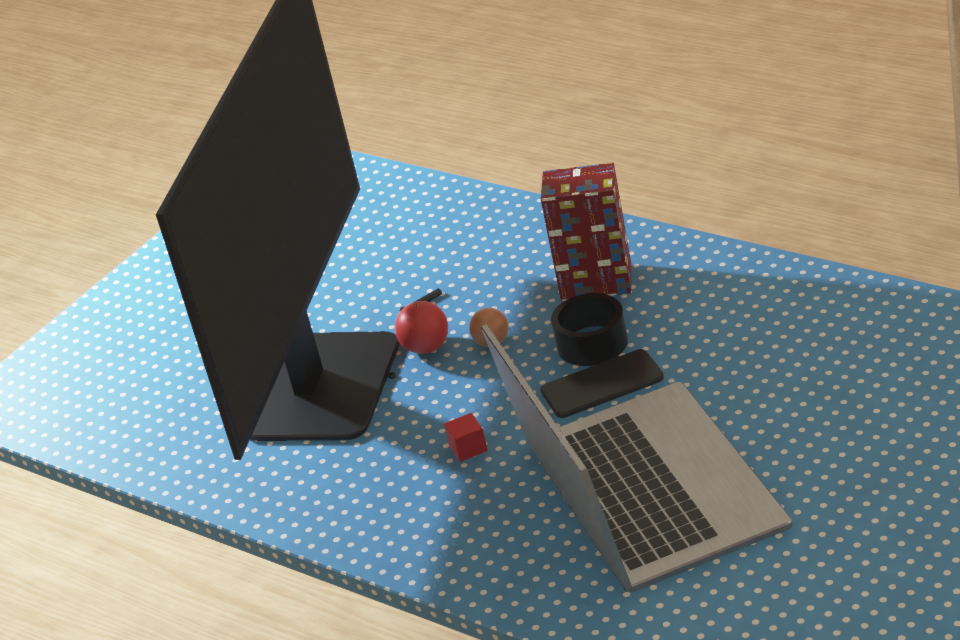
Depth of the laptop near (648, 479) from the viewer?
It's roughly 8.7 feet from the lens.
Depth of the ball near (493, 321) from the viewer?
I'd say 9.5 feet.
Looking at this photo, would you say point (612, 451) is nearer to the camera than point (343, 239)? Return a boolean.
True
